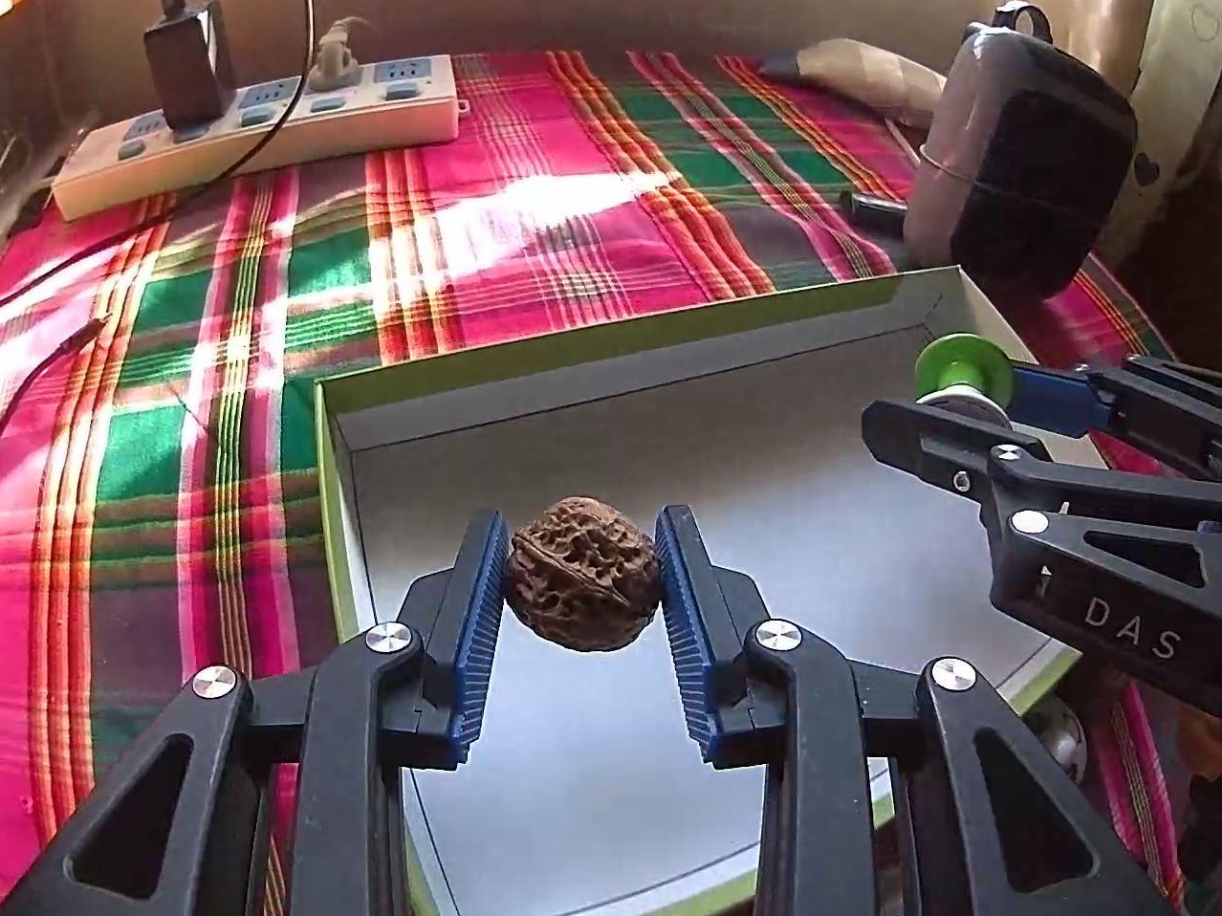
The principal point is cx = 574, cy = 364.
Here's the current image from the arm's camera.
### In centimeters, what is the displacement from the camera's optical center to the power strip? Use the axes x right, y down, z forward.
(-9.0, -14.2, 27.5)

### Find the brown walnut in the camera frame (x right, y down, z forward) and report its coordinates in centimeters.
(0.0, 3.6, 9.9)

